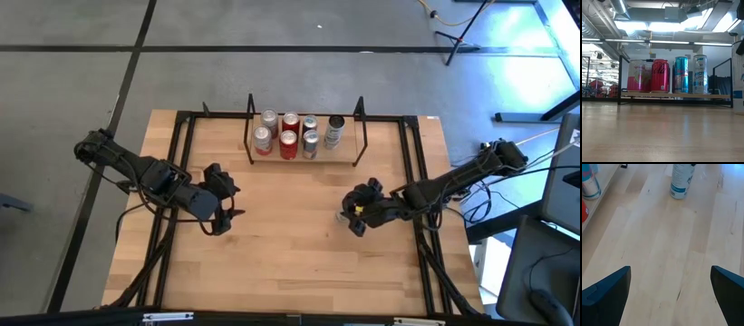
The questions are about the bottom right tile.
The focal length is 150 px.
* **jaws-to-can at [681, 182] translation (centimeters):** right: 6.0, up: 8.5, forward: 33.8
